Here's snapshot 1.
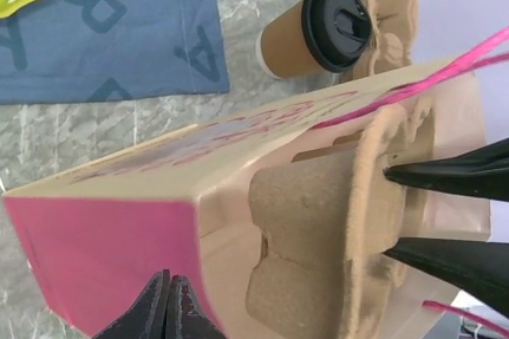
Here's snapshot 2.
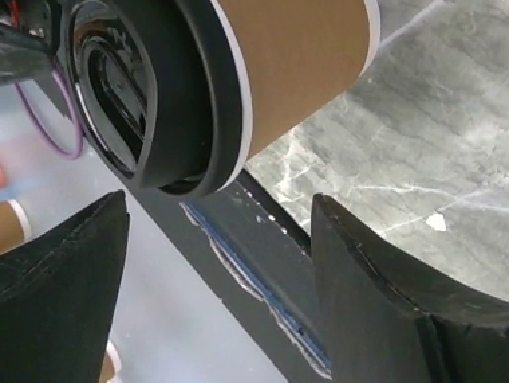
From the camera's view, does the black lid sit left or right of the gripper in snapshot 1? right
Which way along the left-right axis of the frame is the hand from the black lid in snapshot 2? right
